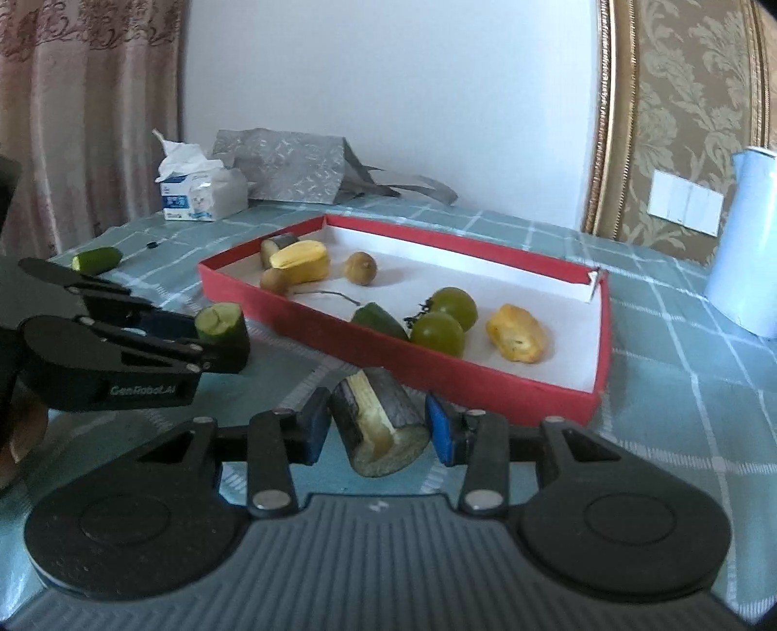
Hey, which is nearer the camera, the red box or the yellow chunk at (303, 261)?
the red box
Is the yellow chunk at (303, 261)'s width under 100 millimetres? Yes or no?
yes
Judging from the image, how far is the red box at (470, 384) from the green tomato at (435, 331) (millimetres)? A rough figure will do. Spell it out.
forty-three millimetres
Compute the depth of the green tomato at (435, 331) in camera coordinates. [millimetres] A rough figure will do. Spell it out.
two hundred eighteen millimetres
